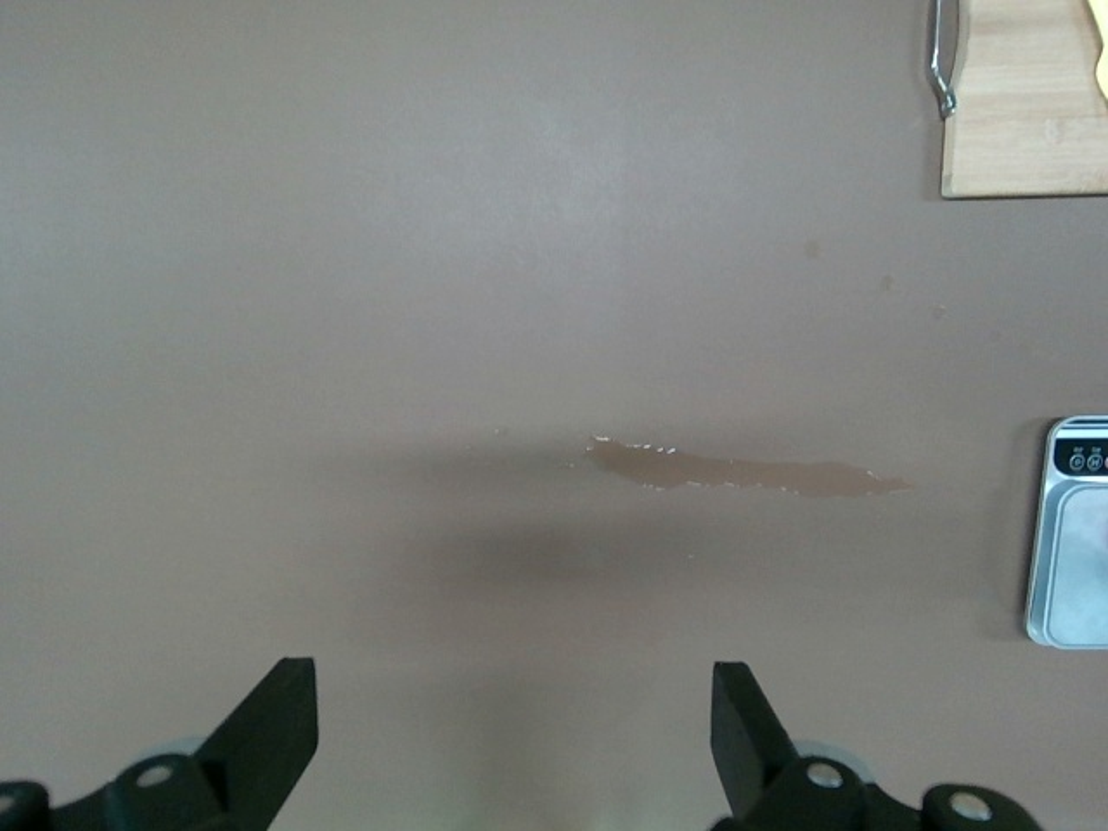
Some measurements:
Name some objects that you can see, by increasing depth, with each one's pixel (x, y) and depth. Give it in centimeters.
- wooden cutting board: [1030, 116]; 51.2 cm
- silver digital kitchen scale: [1067, 608]; 55.9 cm
- brown liquid spill: [651, 466]; 57.6 cm

